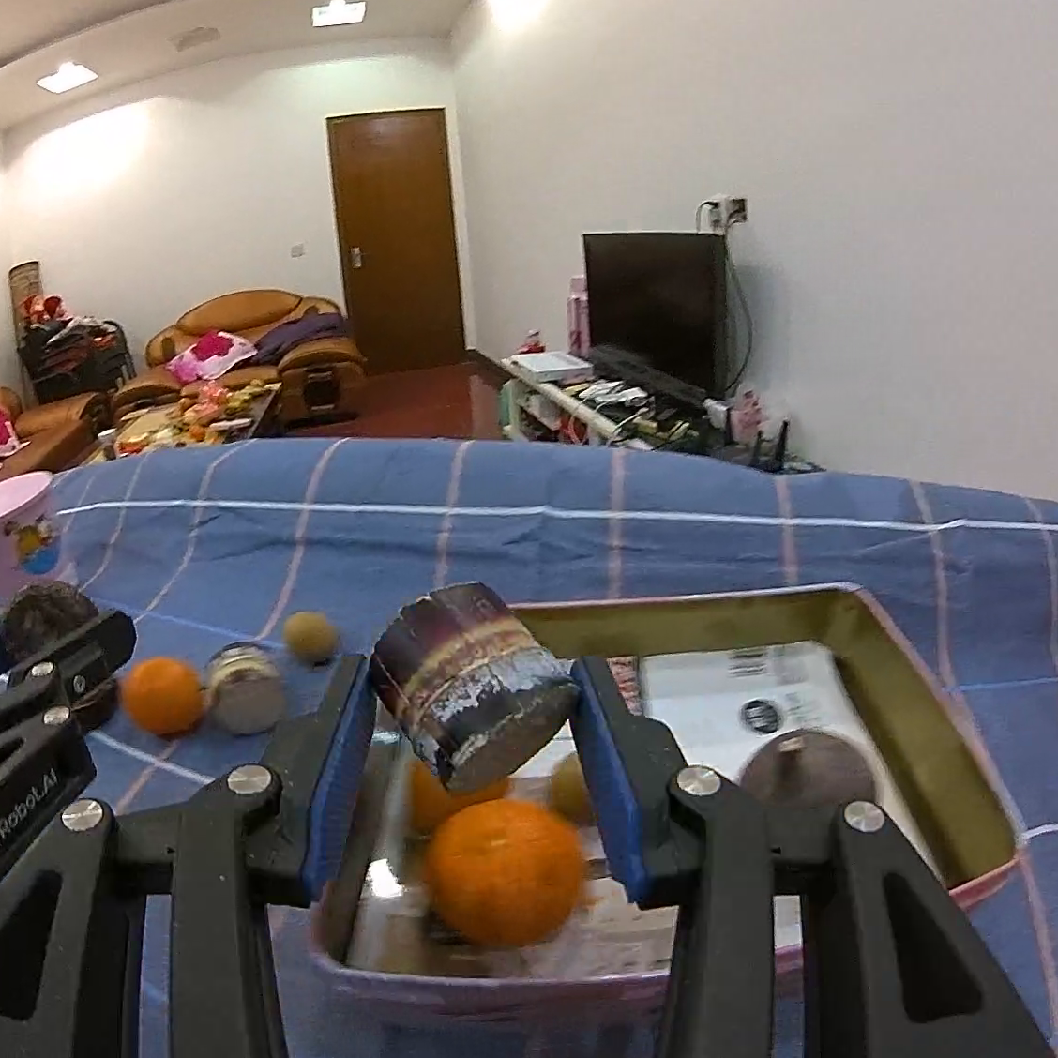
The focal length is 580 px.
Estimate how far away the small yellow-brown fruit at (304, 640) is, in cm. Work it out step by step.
Real size ≈ 2.8 cm
Edges: (282, 640), (340, 640)
Apparent size = 340 - 282 = 58 px
Distance = focal length * real size / apparent size = 580 * 2.8 / 58 = 28.0 cm
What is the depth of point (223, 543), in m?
0.35
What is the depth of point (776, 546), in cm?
25.6
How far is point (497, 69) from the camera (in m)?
2.67
